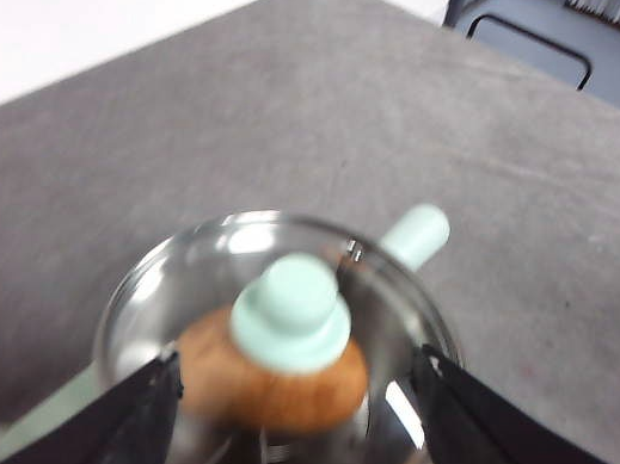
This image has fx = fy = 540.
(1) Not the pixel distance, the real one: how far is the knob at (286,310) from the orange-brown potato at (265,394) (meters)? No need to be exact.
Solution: Approx. 0.05 m
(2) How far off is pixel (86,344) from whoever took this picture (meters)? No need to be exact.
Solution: Approx. 0.37 m
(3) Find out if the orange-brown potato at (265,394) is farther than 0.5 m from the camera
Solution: No
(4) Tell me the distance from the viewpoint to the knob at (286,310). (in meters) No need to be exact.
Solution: Approx. 0.21 m
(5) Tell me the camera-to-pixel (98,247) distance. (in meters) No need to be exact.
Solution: Approx. 0.43 m
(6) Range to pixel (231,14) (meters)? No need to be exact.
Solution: Approx. 0.71 m
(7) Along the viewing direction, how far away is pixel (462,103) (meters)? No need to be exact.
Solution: Approx. 0.67 m
